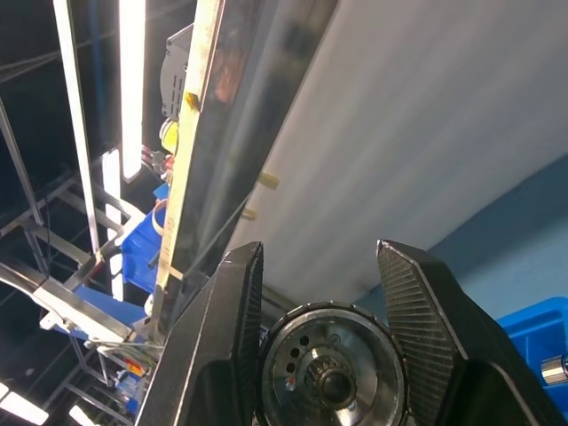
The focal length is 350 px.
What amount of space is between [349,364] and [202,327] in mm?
35

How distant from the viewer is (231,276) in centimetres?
7.7

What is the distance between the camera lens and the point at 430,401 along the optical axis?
0.215ft

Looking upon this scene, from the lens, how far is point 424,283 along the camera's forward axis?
0.07 meters

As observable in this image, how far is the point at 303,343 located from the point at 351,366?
1.2 centimetres

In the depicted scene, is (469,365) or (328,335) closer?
(469,365)

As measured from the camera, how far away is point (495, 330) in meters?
0.06

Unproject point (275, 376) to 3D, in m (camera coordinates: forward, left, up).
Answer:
(0.078, 0.001, -0.037)

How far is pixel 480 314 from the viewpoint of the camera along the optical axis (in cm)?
6.7

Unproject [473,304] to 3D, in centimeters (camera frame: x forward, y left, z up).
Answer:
(6.9, -3.9, -1.8)

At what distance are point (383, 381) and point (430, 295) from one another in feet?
0.07

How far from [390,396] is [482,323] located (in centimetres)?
2.5

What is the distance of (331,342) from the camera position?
8.0 centimetres

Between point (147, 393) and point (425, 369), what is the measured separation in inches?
2.02

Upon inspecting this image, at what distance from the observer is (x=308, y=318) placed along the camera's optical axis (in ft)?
0.27

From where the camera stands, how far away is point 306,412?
7.6 centimetres

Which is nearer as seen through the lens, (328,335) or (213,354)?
(213,354)

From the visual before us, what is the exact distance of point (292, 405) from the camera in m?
0.08

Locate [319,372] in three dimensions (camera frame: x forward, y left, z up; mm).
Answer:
(76, -9, -35)
